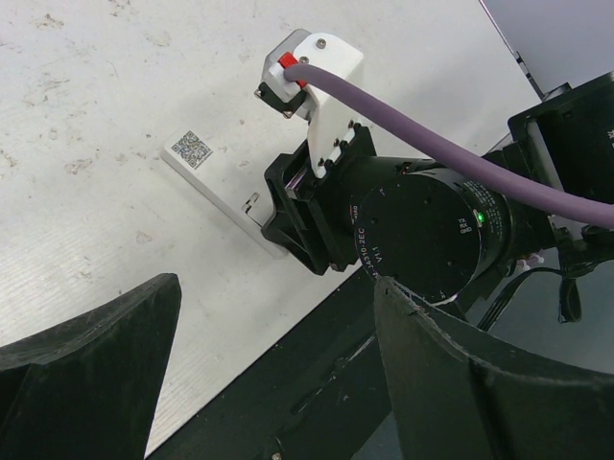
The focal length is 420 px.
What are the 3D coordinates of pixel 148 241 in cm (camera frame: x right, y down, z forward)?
(-13.7, 1.0, 35.2)

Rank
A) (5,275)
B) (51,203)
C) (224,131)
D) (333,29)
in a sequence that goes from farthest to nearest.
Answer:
(333,29) > (224,131) > (51,203) > (5,275)

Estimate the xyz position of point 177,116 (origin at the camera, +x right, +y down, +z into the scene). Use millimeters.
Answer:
(-123, -108, 389)

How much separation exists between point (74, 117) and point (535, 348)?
58.9 centimetres

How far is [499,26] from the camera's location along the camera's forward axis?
28.84 inches

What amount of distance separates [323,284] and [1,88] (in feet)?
1.080

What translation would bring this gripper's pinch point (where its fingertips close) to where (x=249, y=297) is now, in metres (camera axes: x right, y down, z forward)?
(-0.042, 0.044, 0.234)

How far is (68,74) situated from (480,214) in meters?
0.358

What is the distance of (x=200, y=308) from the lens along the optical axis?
1.183 feet

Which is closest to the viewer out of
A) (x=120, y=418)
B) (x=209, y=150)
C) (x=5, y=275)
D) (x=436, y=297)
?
(x=120, y=418)

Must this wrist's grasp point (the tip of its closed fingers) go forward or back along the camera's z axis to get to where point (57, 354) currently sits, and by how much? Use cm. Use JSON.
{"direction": "back", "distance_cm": 7.5}

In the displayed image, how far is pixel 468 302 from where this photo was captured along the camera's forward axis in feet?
1.660

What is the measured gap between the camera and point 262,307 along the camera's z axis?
0.387 meters

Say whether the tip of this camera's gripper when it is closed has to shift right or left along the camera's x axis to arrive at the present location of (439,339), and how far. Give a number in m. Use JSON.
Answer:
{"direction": "right", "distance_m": 0.039}

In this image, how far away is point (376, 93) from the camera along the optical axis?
51.4 centimetres

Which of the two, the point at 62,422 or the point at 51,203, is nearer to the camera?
the point at 62,422

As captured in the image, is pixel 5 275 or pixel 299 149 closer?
pixel 299 149

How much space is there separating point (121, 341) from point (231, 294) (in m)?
0.282

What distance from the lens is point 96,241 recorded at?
1.094 ft

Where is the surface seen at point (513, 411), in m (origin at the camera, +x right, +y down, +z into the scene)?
(0.028, 0.025, 0.057)

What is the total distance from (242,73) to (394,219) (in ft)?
1.050

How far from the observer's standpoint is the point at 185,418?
335 millimetres

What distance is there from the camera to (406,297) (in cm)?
11.8

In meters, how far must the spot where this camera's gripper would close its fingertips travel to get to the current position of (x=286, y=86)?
0.117

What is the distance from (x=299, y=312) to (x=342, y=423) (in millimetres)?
112

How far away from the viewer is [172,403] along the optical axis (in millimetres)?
333
